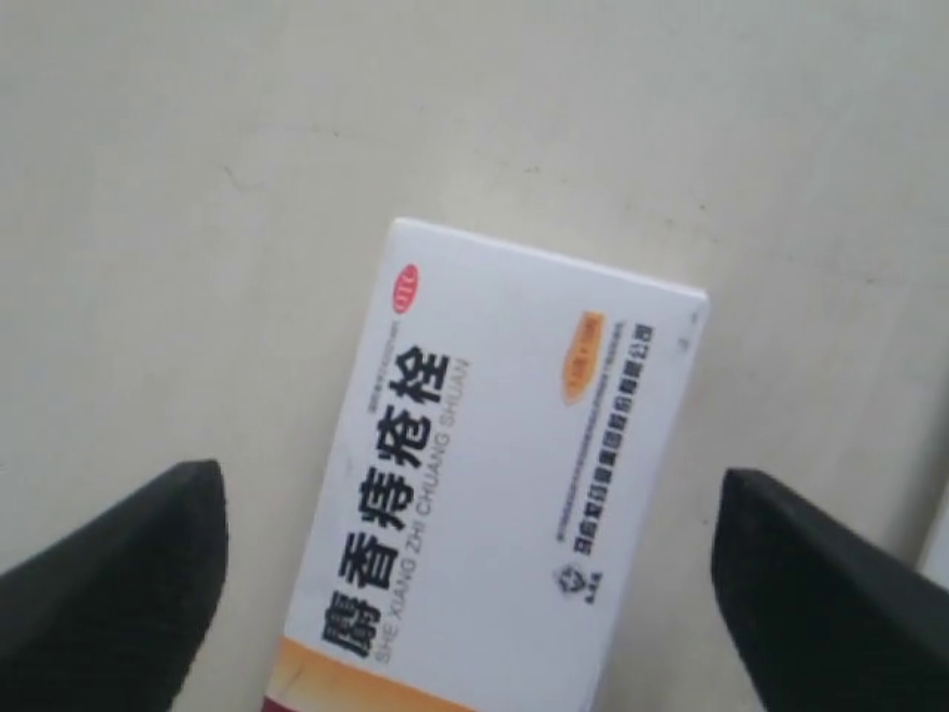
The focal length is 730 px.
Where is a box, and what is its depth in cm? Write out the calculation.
Location: (519, 378)
Edges: (330, 459), (635, 542)
Size in pixels = √((635 − 330)² + (542 − 459)²) = 316 px
Physical size ≈ 5.8 cm
Distance = focal length × physical size / size in pixels = 730 × 5.8 / 316 = 13.4 cm
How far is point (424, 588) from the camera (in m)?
0.14
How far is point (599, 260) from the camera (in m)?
0.16
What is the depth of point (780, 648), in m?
0.10
